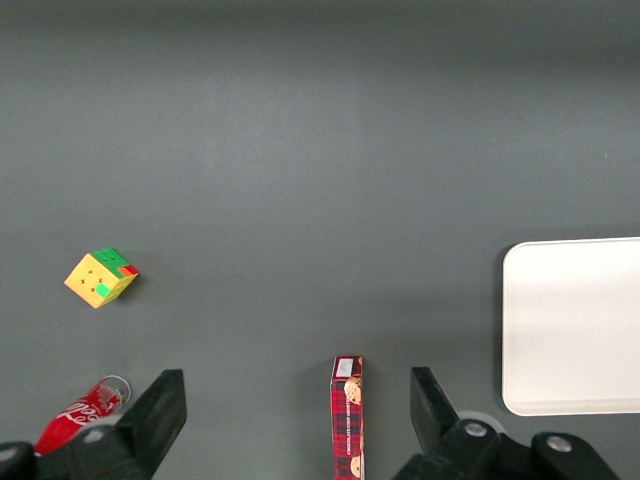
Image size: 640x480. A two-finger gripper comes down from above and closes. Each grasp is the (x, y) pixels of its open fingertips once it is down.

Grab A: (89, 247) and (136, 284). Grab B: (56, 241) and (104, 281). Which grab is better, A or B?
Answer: A

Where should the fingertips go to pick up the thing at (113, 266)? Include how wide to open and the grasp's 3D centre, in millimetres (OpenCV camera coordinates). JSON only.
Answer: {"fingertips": [[98, 247], [110, 306]], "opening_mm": 88, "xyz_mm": [-316, 46, 558]}

